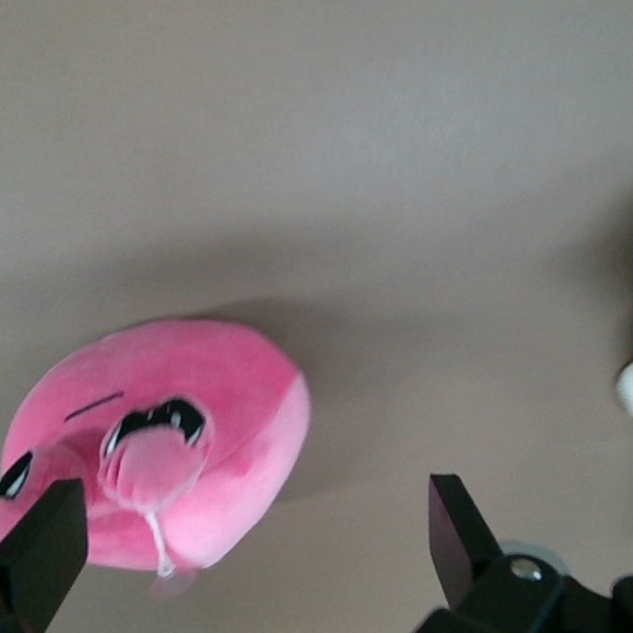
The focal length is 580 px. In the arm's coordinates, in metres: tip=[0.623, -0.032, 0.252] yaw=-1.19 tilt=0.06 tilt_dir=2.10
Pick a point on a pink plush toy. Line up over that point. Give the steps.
Pink plush toy: at (178, 418)
Going straight down, the gripper lands at: (299, 313)
Offset right in the image ≈ -0.047 m
Offset up in the image ≈ -0.016 m
Image right, in the arm's axes = (cos(yaw), sin(yaw)) = (cos(-1.19), sin(-1.19)) = (0.372, -0.928)
Image up, in the arm's axes = (-sin(yaw), cos(yaw)) = (0.928, 0.372)
Move = offset right × image right + offset up × image up = -0.047 × (0.372, -0.928) + (-0.016) × (0.928, 0.372) = (-0.032, 0.038) m
Target = tip + move = (0.623, -0.032) + (-0.032, 0.038) = (0.591, 0.006) m
Length of the move = √((-0.032)² + 0.038²) = 0.050 m
Lined up to begin with (within 0.02 m)? 0.050 ≥ 0.02, so no
